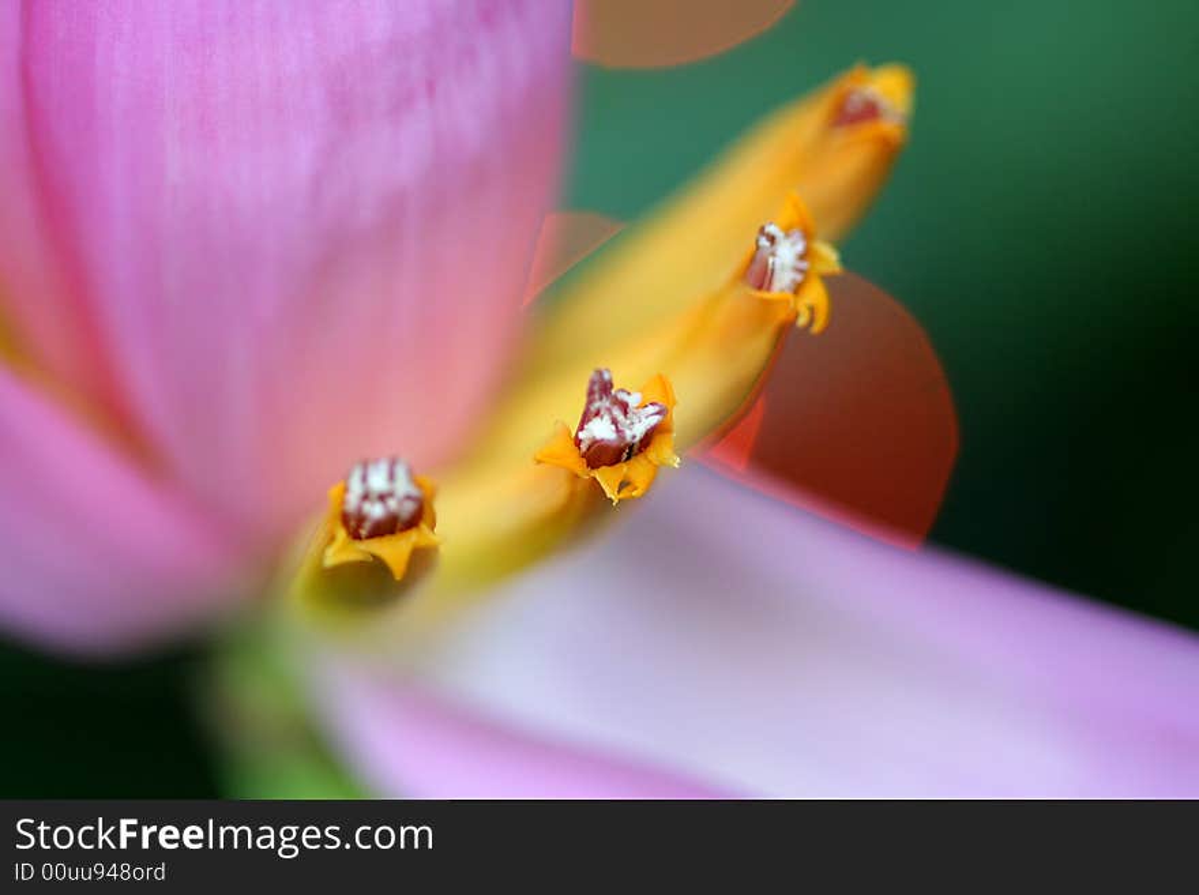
In this image, the depth of the dark red anther seen at 615,422 is roughly 18.7 cm.
Seen from the camera, the yellow flower tip seen at 617,436 lies at a depth of 18.7 cm.
Weighing the surface at 117,634 against the surface at 1098,382 for camera distance, the nearer is the surface at 117,634.
Seen from the camera, the surface at 1139,752 lies at a depth of 21.2 cm.
The estimated depth of the surface at 455,624 from the camera is 22.4 cm.
The yellow flower tip seen at 617,436 and the dark red anther seen at 615,422 sit about 0.1 cm from each other.
From the surface at 117,634 to the surface at 1139,752 it is 9.7 cm.
The 3D distance between the surface at 455,624 and the surface at 1098,382 comes to 9.4 cm.
